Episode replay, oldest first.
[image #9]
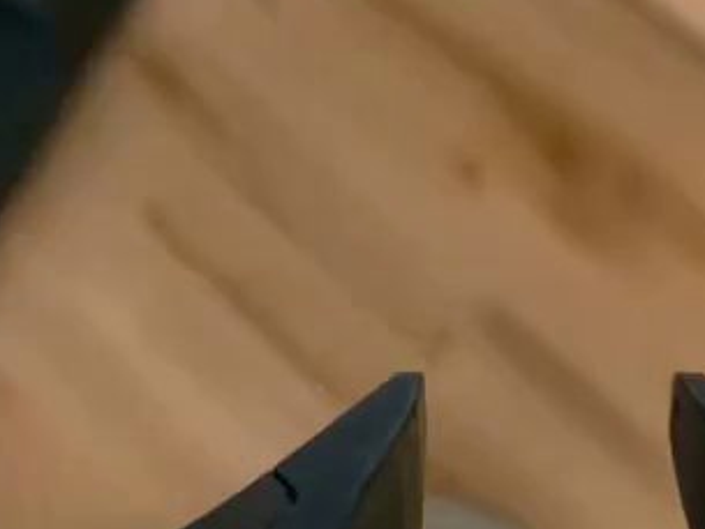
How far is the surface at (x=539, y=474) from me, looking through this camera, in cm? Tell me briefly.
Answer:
The depth at the surface at (x=539, y=474) is 33.1 cm.
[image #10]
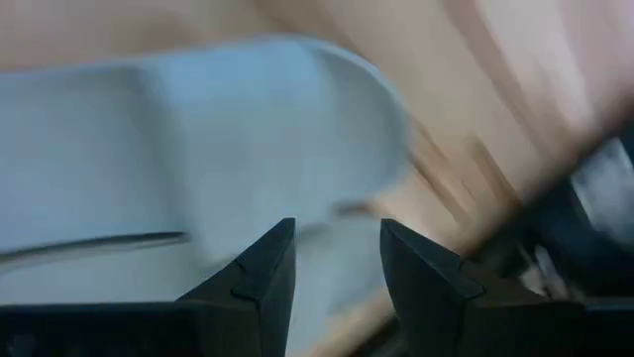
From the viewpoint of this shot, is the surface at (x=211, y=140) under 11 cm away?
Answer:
no
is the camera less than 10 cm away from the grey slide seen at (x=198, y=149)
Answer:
no
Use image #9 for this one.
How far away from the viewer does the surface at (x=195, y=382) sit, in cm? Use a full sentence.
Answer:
Seen from the camera, the surface at (x=195, y=382) lies at a depth of 36.1 cm.
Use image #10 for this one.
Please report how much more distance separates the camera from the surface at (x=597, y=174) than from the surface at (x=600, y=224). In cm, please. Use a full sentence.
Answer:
Taking the surface at (x=600, y=224) as the reference, the surface at (x=597, y=174) is farther away by 5.0 cm.
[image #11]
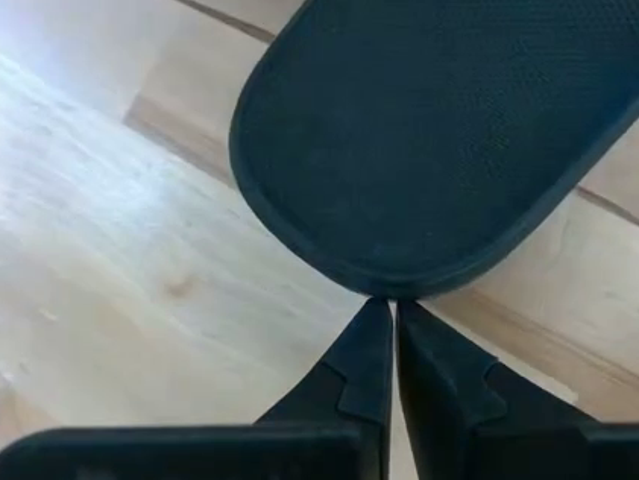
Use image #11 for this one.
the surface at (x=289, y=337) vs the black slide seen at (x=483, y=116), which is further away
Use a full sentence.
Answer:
Seen from the camera, of the surface at (x=289, y=337) and the black slide seen at (x=483, y=116) the further one is the surface at (x=289, y=337).
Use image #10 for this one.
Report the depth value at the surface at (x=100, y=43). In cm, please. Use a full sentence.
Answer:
The camera sees the surface at (x=100, y=43) at a depth of 15.5 cm.
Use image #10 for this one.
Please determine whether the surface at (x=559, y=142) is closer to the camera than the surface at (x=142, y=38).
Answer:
no
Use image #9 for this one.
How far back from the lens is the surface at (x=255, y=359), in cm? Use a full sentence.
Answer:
From the look of it, the surface at (x=255, y=359) is 35.9 cm from the camera.
